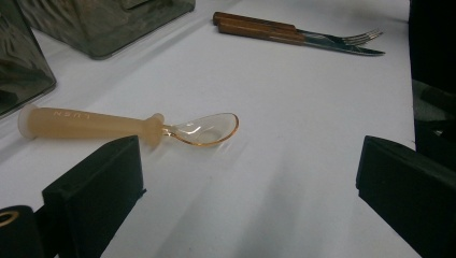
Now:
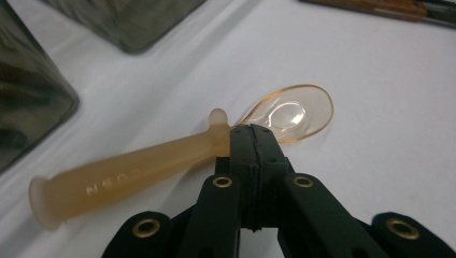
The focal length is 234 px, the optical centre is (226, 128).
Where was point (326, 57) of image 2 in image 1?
[232, 63]
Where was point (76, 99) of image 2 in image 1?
[54, 81]
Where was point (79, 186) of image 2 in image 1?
[49, 115]
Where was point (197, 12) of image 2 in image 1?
[146, 38]
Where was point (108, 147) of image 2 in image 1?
[72, 108]
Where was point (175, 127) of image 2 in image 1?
[121, 98]
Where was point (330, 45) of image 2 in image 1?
[237, 56]
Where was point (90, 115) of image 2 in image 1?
[63, 91]
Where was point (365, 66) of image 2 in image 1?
[259, 68]
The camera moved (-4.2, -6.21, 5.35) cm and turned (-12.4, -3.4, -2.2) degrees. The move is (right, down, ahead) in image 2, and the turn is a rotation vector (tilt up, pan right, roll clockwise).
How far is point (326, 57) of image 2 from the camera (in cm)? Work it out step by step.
In image 1: (232, 63)
Lens distortion: small
Without the rotation = (232, 63) rotated by (12.4, 3.4, 2.2) degrees = (251, 4)
Disparity in x = 251 - 326 = -75 px
Pixels from centre = 251 - 226 = 25 px
Depth = (focal length * move right - pixels from centre * move ahead) / disparity = (234 * (-4.2) - 25 * 5.35) / (-75) = (-982.8 - 133.75) / (-75) = -1116.55 / (-75) = 14.9 cm
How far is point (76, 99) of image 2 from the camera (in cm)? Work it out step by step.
In image 1: (54, 81)
Lens distortion: small
Without the rotation = (54, 81) rotated by (12.4, 3.4, 2.2) degrees = (66, 22)
Disparity in y = 22 - 99 = -77 px
Pixels from centre = 22 - 128 = -106 px
Depth = (focal length * move down - pixels from centre * move ahead) / disparity = (234 * (-6.21) - (-106) * 5.35) / (-77) = (-1453.14 - (-567.1)) / (-77) = -886.04 / (-77) = 11.5 cm
